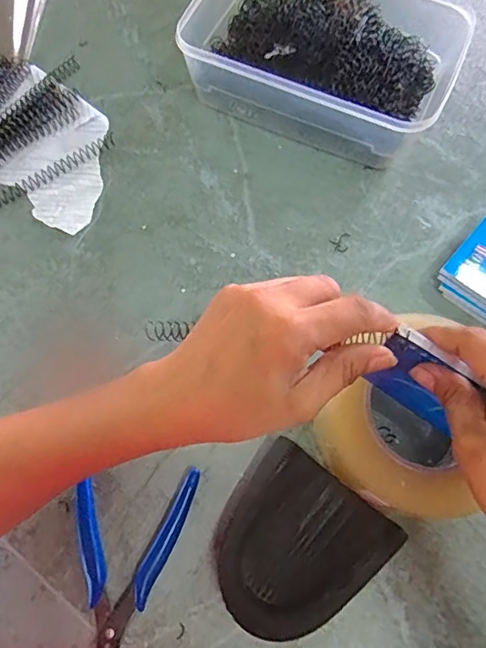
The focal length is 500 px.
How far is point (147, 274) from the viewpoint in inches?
16.30

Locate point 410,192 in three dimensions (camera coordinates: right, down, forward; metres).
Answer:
(0.151, -0.119, 0.453)

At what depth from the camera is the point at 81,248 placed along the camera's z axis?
42.1 cm

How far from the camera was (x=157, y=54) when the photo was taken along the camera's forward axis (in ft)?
1.67

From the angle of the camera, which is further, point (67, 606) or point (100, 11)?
point (100, 11)

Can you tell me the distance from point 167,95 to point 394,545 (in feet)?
1.42

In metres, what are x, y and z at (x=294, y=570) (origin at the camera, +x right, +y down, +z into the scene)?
(0.032, 0.157, 0.327)

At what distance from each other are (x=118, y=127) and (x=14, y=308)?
199 mm

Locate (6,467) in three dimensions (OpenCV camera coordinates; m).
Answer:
(-0.118, 0.071, 0.249)

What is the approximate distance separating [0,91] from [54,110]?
2.37 inches

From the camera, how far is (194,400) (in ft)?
0.77

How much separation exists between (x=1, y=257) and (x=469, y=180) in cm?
42.0

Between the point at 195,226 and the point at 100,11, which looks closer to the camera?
the point at 195,226

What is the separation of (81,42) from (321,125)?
0.894ft

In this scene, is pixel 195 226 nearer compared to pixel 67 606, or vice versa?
pixel 67 606

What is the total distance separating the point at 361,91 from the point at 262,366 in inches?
12.65

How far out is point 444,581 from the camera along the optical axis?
34.1 centimetres

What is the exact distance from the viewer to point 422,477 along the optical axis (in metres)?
0.32

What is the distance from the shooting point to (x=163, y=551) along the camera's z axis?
13.35 inches

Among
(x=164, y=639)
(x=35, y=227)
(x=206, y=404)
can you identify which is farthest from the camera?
(x=35, y=227)

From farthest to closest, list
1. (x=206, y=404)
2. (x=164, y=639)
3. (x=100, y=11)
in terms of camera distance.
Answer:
(x=100, y=11) → (x=164, y=639) → (x=206, y=404)

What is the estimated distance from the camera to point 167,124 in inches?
18.62

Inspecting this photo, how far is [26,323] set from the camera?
1.300 ft
